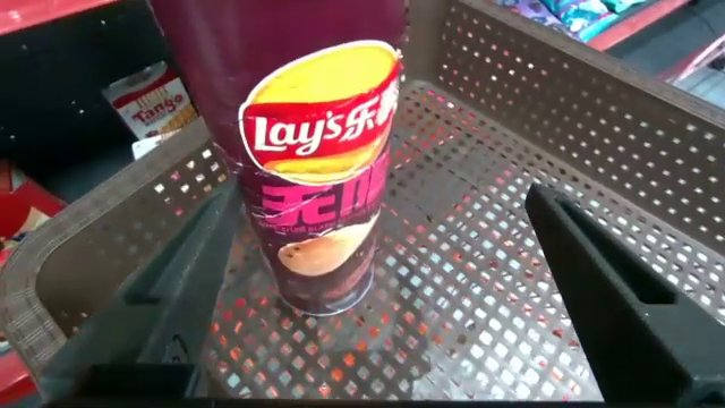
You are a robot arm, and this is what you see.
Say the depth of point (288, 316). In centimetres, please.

Depth: 23.7 cm.

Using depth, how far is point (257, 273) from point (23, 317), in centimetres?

The distance is about 12.0 cm.

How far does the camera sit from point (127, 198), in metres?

The depth is 0.196 m.

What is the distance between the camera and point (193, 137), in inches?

I'd estimate 8.5 in.

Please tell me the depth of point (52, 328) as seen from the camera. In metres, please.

Depth: 0.161 m.

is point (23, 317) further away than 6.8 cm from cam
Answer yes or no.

Yes

